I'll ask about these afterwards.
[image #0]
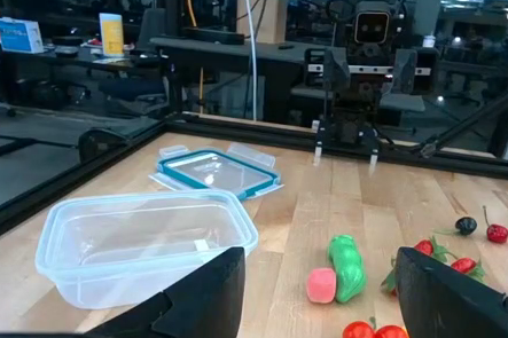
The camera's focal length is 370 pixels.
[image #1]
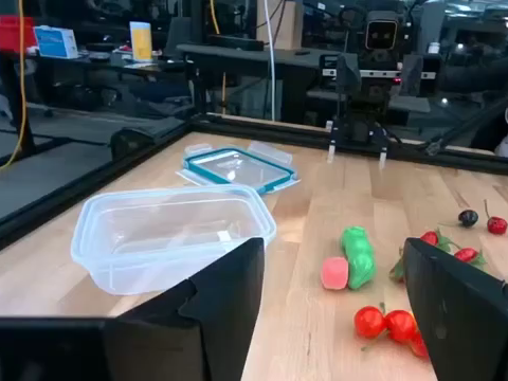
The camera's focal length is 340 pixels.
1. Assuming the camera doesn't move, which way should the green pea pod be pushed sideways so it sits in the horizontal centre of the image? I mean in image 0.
Left.
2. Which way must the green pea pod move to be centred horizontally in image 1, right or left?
Left.
